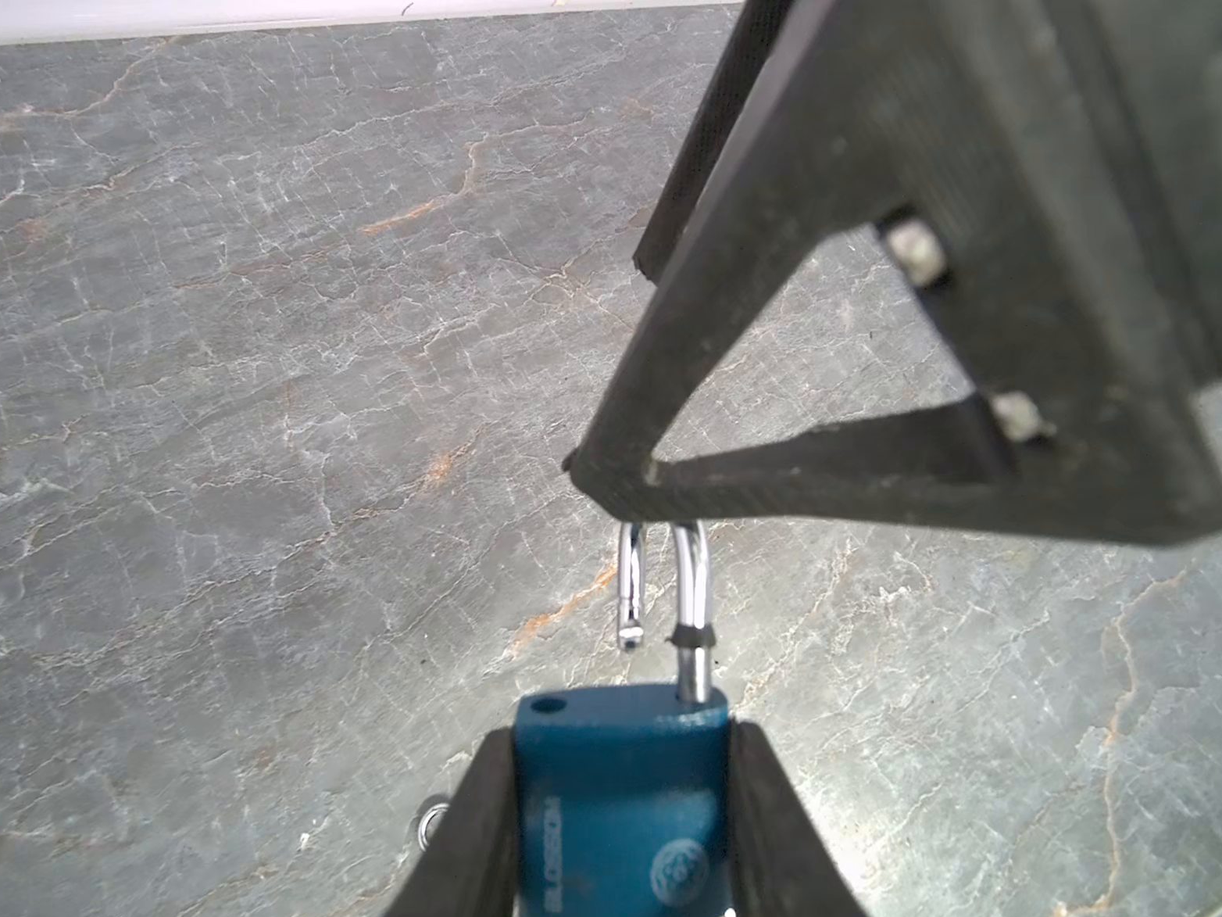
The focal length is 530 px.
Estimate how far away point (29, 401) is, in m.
0.285
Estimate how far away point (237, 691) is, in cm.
25.4
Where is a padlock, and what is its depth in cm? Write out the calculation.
Location: (620, 754)
Edge pixels: (513, 734), (728, 727)
Span in pixels = √((728 - 513)² + (734 - 727)²) = 215 px
Actual span ≈ 3.2 cm
Depth = focal length × actual span / span in pixels = 530 × 3.2 / 215 = 7.9 cm
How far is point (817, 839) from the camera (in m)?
0.063
